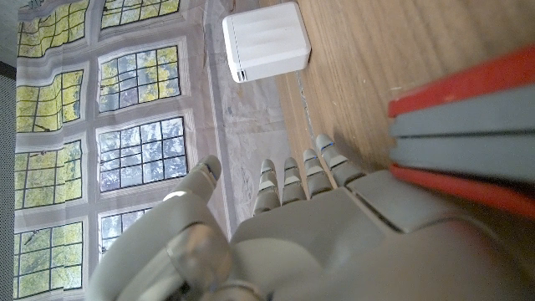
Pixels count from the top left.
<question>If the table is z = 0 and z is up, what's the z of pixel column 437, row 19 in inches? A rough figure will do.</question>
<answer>Around 0 inches</answer>
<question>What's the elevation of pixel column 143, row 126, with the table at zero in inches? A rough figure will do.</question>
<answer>Around 16 inches</answer>
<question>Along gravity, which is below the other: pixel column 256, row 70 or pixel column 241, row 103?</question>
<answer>Pixel column 256, row 70</answer>
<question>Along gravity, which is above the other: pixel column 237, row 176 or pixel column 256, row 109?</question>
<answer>Pixel column 237, row 176</answer>
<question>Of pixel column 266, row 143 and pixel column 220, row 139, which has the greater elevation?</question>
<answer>Pixel column 220, row 139</answer>
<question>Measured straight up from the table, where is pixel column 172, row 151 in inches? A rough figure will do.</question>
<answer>Around 13 inches</answer>
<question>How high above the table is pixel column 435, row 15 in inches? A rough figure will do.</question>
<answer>Around 0 inches</answer>
